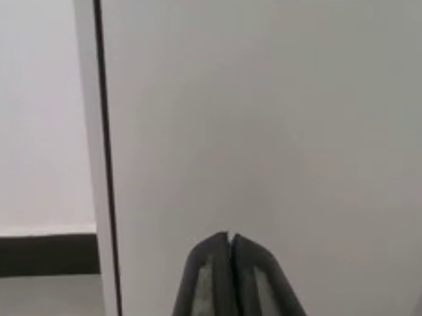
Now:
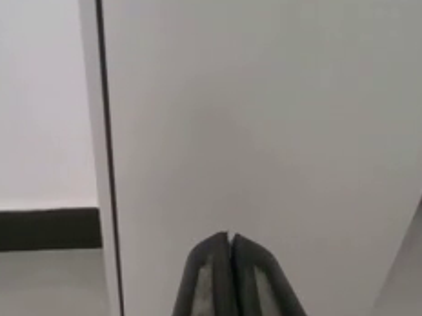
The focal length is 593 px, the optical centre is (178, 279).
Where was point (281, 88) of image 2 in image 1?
[299, 137]
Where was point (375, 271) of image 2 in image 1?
out of view
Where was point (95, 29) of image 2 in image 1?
[93, 77]
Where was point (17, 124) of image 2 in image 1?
[13, 149]
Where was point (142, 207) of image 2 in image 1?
[145, 259]
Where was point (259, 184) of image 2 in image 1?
[272, 235]
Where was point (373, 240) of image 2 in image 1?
[394, 289]
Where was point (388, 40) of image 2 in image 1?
[420, 88]
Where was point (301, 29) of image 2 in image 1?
[323, 76]
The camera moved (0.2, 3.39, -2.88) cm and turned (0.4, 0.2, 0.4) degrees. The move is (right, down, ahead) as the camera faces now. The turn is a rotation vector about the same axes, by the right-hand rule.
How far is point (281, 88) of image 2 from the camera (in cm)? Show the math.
Same point in image 1: (299, 137)
Lens distortion: small
Without the rotation = (299, 137) rotated by (-0.4, -0.2, -0.4) degrees = (296, 141)
Disparity in y = 141 - 88 = 53 px
Pixels from centre = 141 - 279 = -138 px
Depth = (focal length * move down - pixels from centre * move ahead) / disparity = (593 * 3.39 - (-138) * (-2.88)) / 53 = (2010.27 - 397.44) / 53 = 1612.83 / 53 = 30.4 cm
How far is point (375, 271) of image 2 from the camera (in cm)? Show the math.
Same point in image 1: out of view, so can't triangulate
Estimated depth: about 41.8 cm
